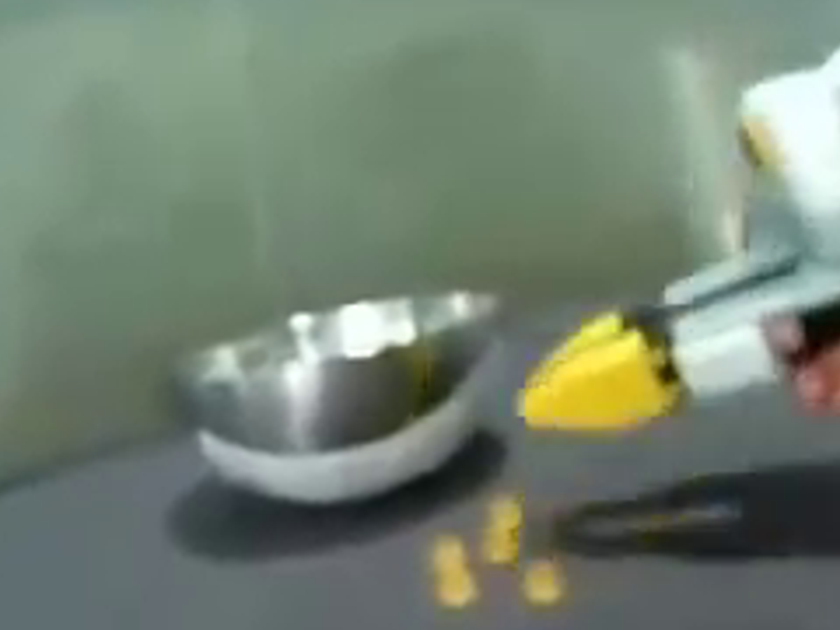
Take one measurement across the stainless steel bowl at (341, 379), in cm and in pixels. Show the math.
Real span: about 15.1 cm
Opposite edges: (184, 409), (486, 348)
Span in the image = sqrt((486 - 184)^2 + (409 - 348)^2) = 308 px
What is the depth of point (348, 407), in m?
0.325
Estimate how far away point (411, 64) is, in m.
0.731
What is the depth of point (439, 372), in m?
0.341
